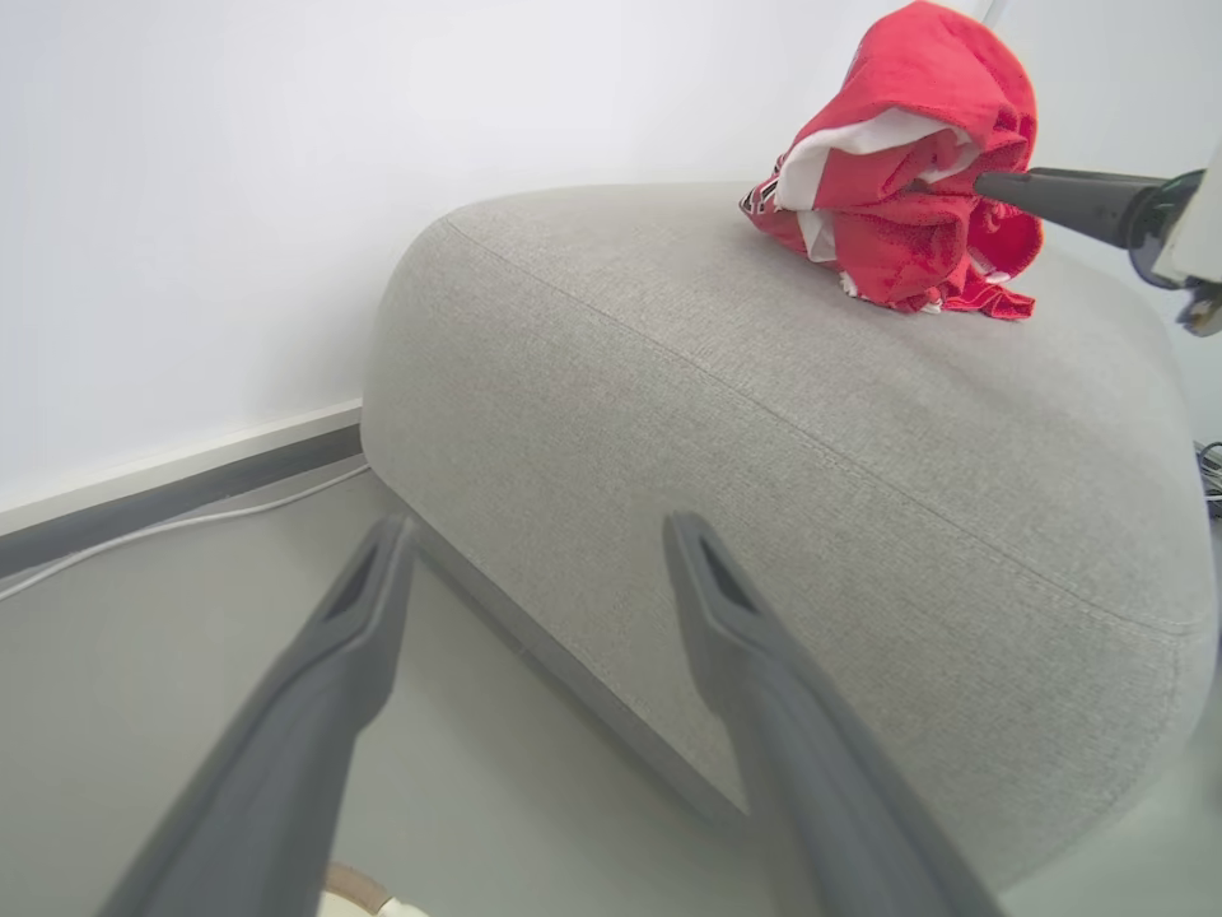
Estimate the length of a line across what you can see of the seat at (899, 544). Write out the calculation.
True size: about 54.7 cm
Edges: (361, 420), (1217, 618)
Apparent size = sqrt((1217 - 361)^2 + (618 - 420)^2) = 879 px
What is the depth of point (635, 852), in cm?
46.6
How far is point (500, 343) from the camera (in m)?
0.408
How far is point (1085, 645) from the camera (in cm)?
26.1
